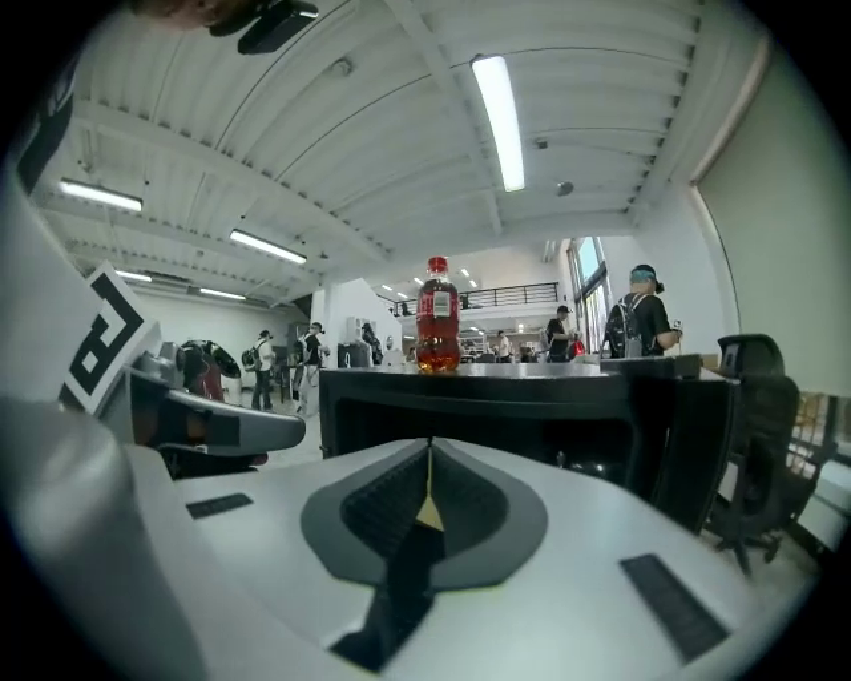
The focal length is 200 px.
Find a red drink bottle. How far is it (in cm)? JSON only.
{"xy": [436, 317], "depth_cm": 25.2}
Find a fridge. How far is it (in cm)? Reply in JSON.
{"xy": [531, 406], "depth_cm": 13.9}
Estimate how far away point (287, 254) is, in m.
2.308
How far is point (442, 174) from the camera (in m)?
1.627
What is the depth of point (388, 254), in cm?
311.4
